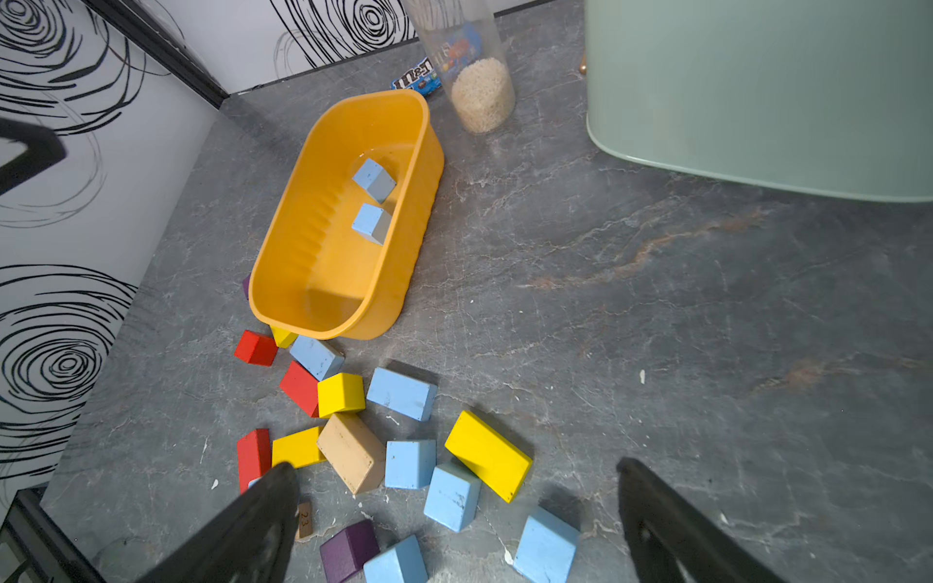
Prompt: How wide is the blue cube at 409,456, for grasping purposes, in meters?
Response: It's about 0.039m across.

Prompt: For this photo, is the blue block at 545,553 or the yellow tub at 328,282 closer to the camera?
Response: That would be the blue block.

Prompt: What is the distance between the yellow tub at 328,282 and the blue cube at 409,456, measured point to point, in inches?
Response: I get 8.4in.

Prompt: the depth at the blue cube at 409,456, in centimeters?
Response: It's about 24.7cm away.

